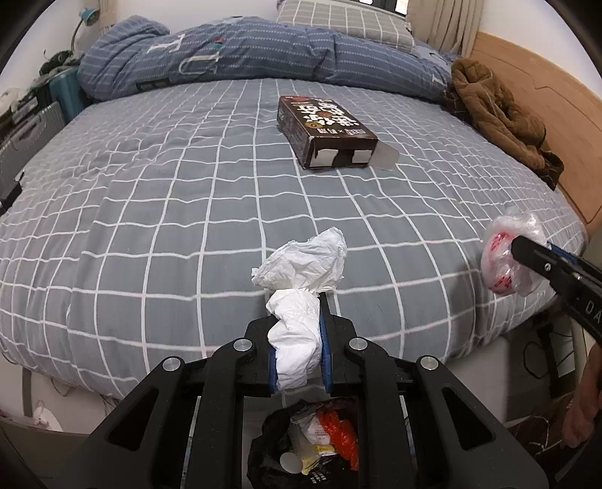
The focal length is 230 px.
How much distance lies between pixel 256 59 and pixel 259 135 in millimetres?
524

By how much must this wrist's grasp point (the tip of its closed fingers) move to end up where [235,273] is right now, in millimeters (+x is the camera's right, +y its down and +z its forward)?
(-45, -16, 32)

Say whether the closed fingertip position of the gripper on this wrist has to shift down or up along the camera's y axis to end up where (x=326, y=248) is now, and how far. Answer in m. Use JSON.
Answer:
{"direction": "up", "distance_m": 0.034}

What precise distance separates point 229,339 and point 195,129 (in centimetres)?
33.4

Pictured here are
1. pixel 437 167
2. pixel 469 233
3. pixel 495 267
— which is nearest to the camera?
pixel 495 267

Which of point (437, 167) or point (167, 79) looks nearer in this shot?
point (437, 167)

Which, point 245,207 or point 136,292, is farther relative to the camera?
point 245,207

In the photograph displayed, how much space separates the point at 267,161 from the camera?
0.271m

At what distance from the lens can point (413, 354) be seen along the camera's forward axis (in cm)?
15.4

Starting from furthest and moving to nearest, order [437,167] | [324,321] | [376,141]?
[437,167] → [376,141] → [324,321]

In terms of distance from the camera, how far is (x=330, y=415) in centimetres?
43.5

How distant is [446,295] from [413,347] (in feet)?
0.176

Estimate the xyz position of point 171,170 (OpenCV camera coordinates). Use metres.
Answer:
(-0.154, -0.092, 0.239)

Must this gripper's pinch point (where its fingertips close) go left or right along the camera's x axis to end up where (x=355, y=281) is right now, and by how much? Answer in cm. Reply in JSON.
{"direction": "right", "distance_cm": 4.2}

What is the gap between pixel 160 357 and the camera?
0.126m

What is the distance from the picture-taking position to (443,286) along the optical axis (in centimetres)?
17.1

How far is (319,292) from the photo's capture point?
0.339ft

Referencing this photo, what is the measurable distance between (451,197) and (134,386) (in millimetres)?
408

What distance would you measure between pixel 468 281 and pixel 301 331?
0.193 meters

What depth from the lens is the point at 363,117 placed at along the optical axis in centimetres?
43.0

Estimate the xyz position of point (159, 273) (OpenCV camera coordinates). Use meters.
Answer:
(-0.107, 0.020, 0.155)

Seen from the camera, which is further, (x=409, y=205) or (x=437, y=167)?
(x=437, y=167)

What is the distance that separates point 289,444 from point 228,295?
491mm

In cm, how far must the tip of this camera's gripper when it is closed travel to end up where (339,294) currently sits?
4.1

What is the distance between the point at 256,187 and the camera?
9.29 inches

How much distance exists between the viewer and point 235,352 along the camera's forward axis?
0.071 meters

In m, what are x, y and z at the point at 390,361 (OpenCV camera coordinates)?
(0.030, 0.038, 0.066)
